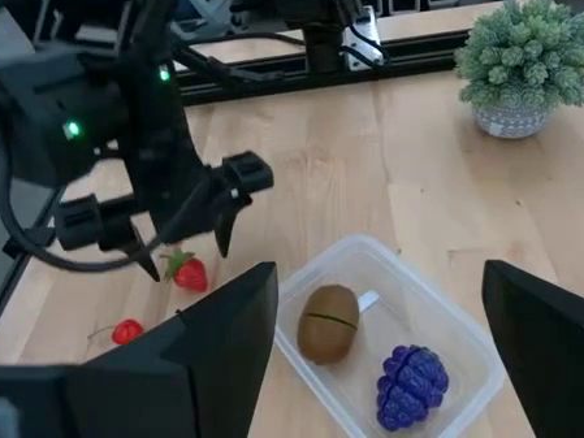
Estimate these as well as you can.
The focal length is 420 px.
Taking depth into account, the red strawberry at x=185, y=269 and the brown round fruit at x=329, y=319 are 16.3 cm apart.
The estimated width of the brown round fruit is 4.6 cm.
